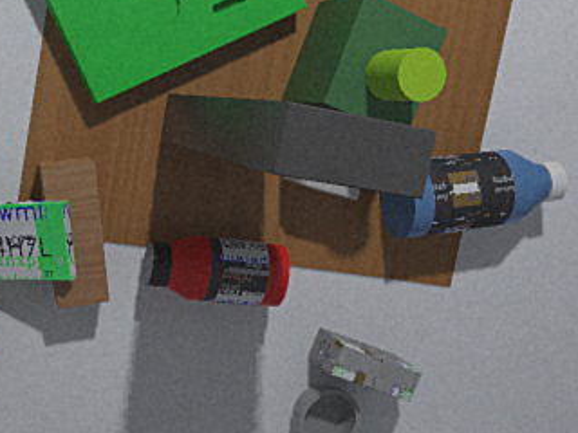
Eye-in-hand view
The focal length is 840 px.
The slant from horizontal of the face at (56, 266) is 32 deg.
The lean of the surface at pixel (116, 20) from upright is 90 deg.
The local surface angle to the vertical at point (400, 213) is 0 deg.
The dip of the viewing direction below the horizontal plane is 68 deg.
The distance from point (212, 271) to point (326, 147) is 0.214 m.
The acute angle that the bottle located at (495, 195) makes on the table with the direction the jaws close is 3 deg.
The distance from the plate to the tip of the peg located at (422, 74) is 0.043 m.
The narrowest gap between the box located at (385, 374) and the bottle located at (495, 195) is 0.083 m.
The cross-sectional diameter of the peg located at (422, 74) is 0.031 m.
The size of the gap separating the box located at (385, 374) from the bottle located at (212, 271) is 0.052 m.
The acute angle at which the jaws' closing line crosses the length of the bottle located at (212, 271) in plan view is 10 deg.
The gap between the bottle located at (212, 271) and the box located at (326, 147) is 0.058 m.
